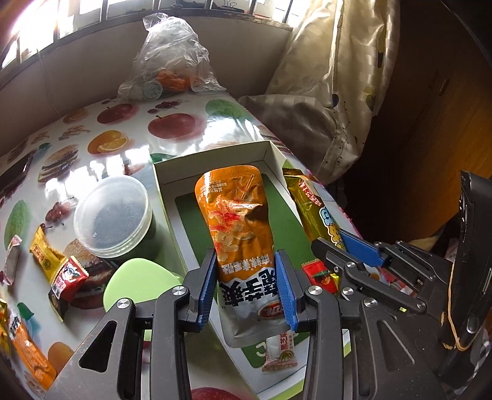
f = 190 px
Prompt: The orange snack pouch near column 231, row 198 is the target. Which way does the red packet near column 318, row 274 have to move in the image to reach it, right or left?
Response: left

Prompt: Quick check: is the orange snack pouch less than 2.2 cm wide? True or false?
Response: False

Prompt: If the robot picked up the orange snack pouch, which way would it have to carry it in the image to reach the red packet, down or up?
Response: down

